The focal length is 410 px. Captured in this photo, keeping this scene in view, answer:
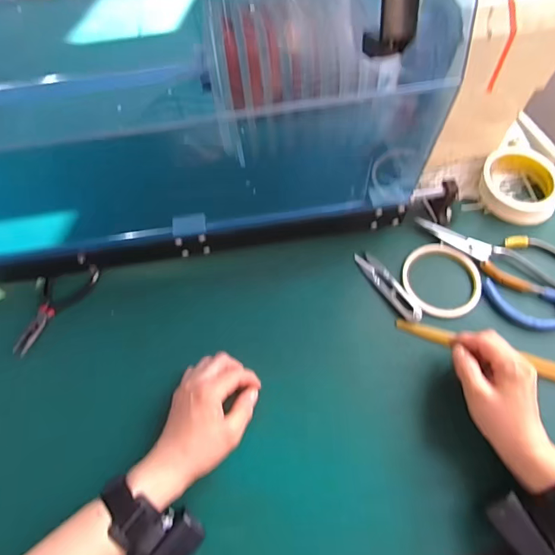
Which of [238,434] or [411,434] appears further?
[411,434]

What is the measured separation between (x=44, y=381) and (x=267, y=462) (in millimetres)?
267

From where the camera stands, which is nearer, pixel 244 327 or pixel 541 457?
pixel 541 457

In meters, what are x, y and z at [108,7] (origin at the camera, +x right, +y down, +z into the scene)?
(-0.313, -0.505, 0.739)

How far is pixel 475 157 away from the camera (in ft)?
1.821

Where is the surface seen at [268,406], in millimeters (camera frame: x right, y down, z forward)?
(-9, 147, 489)

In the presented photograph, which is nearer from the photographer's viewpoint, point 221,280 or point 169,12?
point 221,280

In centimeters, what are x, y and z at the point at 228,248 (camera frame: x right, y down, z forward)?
(-5.8, -3.7, 50.0)

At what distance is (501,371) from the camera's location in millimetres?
391

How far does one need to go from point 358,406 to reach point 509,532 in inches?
6.55

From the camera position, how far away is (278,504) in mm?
462

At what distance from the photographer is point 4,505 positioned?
1.485ft

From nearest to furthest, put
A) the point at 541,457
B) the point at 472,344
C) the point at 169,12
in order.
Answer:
the point at 541,457 → the point at 472,344 → the point at 169,12

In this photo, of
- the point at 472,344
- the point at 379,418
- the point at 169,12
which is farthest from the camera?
the point at 169,12

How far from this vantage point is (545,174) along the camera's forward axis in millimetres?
540

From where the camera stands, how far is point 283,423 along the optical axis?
1.585 ft

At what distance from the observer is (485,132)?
0.529 m

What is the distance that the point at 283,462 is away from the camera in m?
0.473

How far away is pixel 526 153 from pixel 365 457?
441 mm

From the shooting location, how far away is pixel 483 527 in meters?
0.399

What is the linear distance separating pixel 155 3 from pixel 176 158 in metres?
0.348

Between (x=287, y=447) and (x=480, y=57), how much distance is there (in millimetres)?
469

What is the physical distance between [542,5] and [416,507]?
0.510 m
